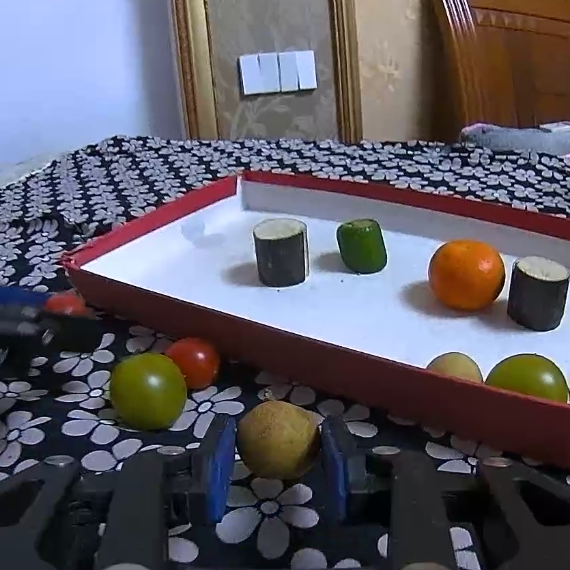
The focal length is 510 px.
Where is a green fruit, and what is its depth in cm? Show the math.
Pixel: (147, 384)
Edges: (148, 353), (148, 429)
Apparent span = 429 − 353 = 76 px
Physical span ≈ 3.3 cm
Depth = focal length × physical span ÷ apparent span = 510 × 3.3 ÷ 76 = 22.1 cm
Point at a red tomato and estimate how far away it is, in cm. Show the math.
Pixel: (196, 356)
Edges: (181, 338), (212, 382)
Apparent span = √((212 − 181)² + (382 − 338)²) = 54 px
Physical span ≈ 2.5 cm
Depth = focal length × physical span ÷ apparent span = 510 × 2.5 ÷ 54 = 23.6 cm
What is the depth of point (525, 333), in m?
0.251
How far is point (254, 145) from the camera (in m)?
0.734
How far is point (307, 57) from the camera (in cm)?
104.8
